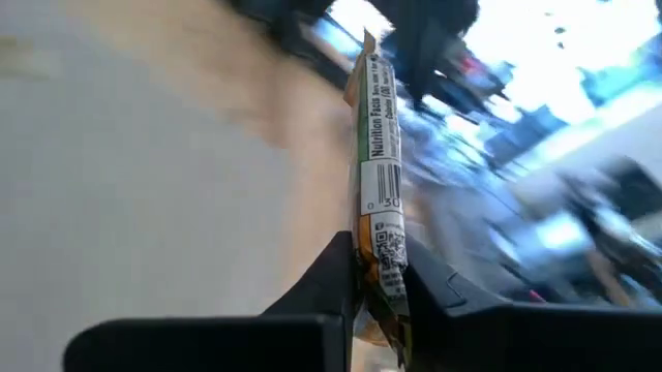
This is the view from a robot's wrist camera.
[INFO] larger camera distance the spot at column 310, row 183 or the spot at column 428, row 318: the spot at column 310, row 183
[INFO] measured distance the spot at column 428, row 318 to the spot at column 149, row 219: 273 millimeters
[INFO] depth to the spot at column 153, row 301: 245 millimeters
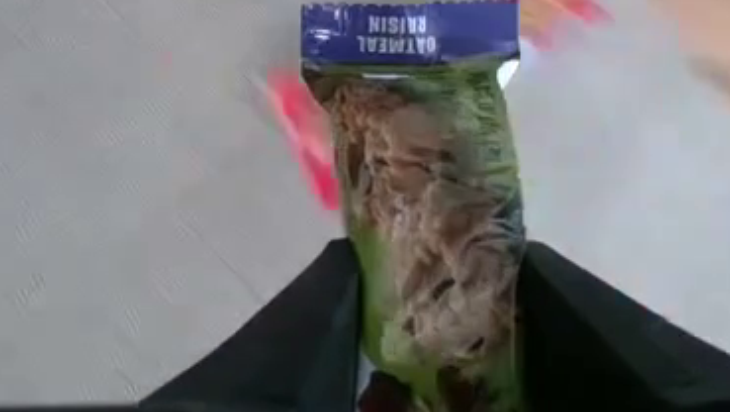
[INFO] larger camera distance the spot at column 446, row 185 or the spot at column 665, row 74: the spot at column 665, row 74
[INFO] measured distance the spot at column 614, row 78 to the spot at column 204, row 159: 162 millimeters
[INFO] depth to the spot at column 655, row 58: 258 millimeters
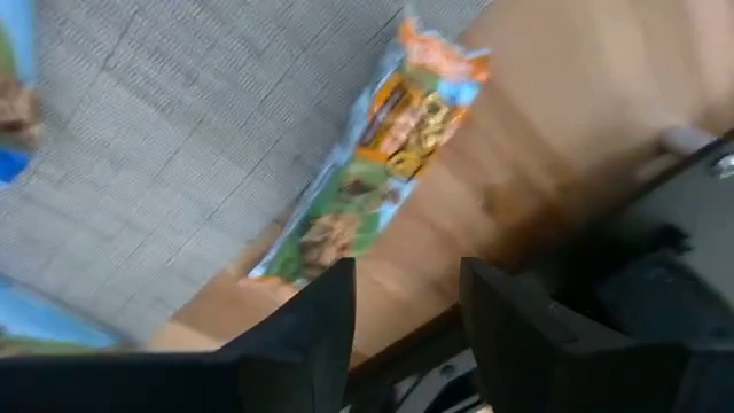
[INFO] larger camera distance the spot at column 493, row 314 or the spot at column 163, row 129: the spot at column 163, row 129
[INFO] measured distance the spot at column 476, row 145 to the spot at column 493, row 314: 91 millimeters
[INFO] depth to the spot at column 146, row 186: 145 millimeters
